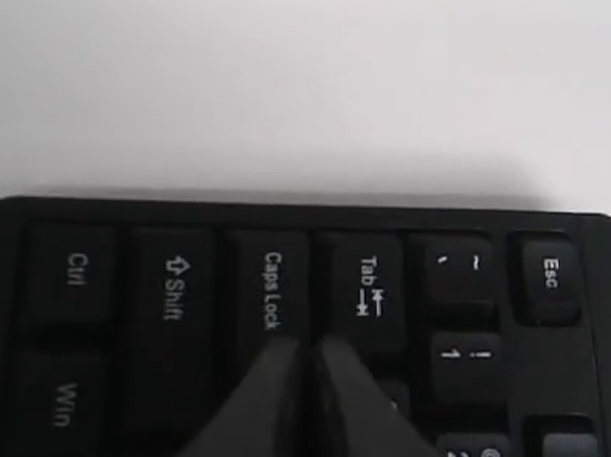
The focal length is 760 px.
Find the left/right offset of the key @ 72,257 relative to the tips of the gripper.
Relative to the jaws, the side-to-side position of the key @ 72,257 is 2 in to the left.
